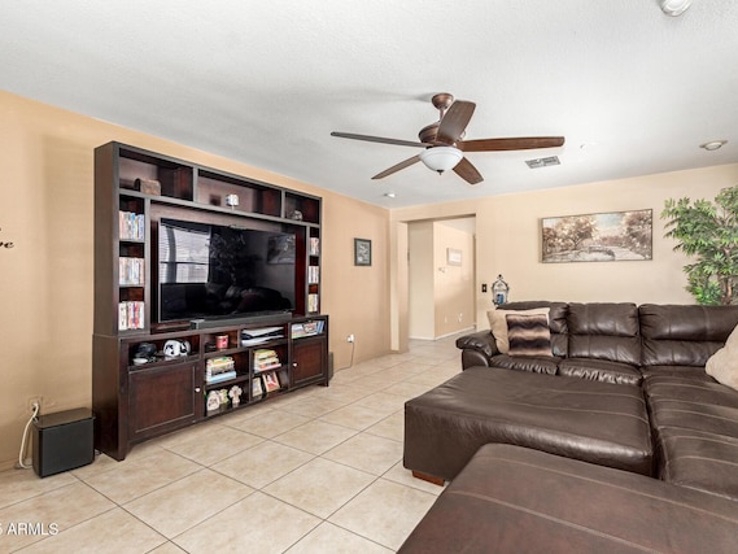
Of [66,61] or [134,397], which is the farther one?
[134,397]

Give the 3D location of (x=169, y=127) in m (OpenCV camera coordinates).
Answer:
(-1.58, -1.19, 2.94)

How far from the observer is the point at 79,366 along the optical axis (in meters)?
2.67

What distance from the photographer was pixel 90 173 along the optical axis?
8.97ft

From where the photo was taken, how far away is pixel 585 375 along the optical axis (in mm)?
2786

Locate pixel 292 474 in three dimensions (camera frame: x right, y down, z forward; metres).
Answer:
(-0.47, 1.21, 2.25)

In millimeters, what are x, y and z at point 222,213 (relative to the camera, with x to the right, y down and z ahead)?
(-1347, -586, 3396)

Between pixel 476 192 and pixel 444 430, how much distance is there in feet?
12.0

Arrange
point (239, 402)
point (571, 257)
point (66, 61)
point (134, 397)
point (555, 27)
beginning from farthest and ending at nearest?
point (571, 257) → point (239, 402) → point (134, 397) → point (66, 61) → point (555, 27)

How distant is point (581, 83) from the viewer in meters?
2.21

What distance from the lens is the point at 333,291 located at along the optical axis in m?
4.84

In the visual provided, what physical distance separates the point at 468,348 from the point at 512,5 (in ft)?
8.30

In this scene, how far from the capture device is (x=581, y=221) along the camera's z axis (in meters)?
4.42

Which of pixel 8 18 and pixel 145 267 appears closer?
pixel 8 18

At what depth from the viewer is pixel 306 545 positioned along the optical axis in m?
1.63

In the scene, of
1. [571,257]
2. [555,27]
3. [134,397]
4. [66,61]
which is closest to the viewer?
[555,27]

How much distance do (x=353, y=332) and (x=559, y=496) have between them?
4107 mm

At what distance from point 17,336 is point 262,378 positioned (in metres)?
1.76

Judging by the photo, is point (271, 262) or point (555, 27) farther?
point (271, 262)

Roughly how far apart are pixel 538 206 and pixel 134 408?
15.7ft

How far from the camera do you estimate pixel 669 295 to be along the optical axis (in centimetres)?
397

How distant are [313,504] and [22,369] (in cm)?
211

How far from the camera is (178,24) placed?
1738mm
